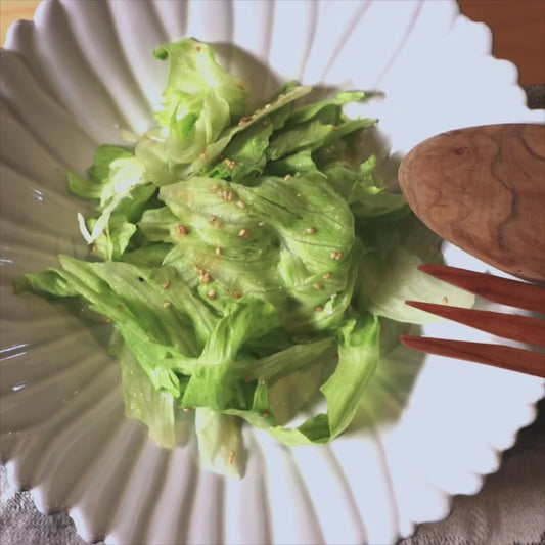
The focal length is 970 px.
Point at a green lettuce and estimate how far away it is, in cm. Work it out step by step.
Location: (242, 263)
Edge pixels: (209, 45), (242, 471)
Apparent size = √((242 − 209)² + (471 − 45)²) = 427 px
True size ≈ 16.5 cm
Distance from the camera = focal length × true size / apparent size = 970 × 16.5 / 427 = 37.5 cm
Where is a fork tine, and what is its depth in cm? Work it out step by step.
Location: (491, 286)
Edge pixels: (419, 266), (544, 302)
Apparent size = √((544 − 419)² + (302 − 266)²) = 130 px
True size ≈ 4.5 cm
Distance from the camera = focal length × true size / apparent size = 970 × 4.5 / 130 = 33.6 cm
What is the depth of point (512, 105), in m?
0.36
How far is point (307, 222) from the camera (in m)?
0.37
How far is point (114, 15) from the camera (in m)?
0.39
